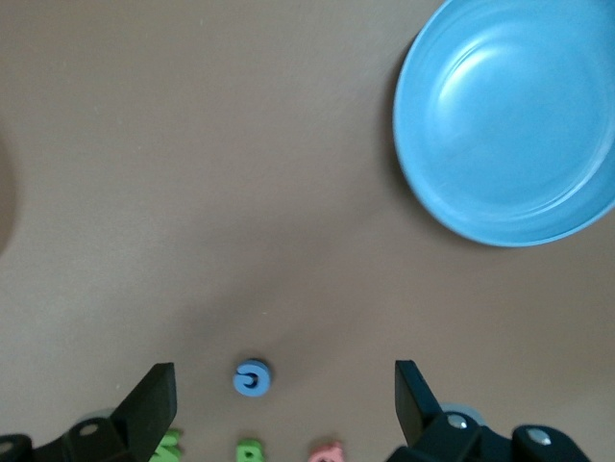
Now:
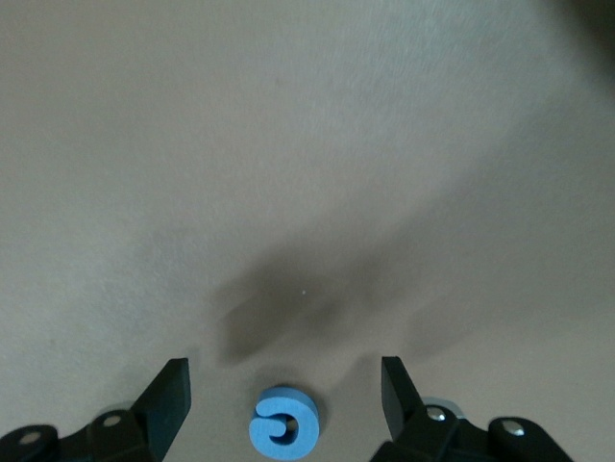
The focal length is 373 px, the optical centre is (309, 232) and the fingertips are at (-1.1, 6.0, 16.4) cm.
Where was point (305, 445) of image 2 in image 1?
[262, 389]
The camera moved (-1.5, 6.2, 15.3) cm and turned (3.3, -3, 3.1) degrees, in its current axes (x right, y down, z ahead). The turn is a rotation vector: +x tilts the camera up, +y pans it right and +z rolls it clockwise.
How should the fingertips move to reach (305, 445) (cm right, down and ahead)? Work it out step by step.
Match in image 1: (262, 389)
Lens distortion: small
Corrected for the turn = (262, 389) rotated by (-3.3, 3, -3.1) degrees = (290, 416)
Shift in y = 416 - 445 = -29 px
Pixels from centre = 416 - 232 = 184 px
Depth = (focal length × move down - pixels from centre × move ahead) / shift = (373 × 6.2 - 184 × 15.3) / (-29) = (2312.6 - 2815.2) / (-29) = -502.6 / (-29) = 17.3 cm
Right of the camera = (x - centre x) × depth / focal length = (305 - 309) × 17.3 / 373 = -0.2 cm
Down from the camera = (y - centre y) × depth / focal length = (445 - 232) × 17.3 / 373 = 9.9 cm
Offset = (right, down, depth) - fingertips = (-0.2, 9.9, 17.3) - (-1.1, 6.0, 16.4) = (0.9, 3.9, 0.9) cm
Between the fingers? no
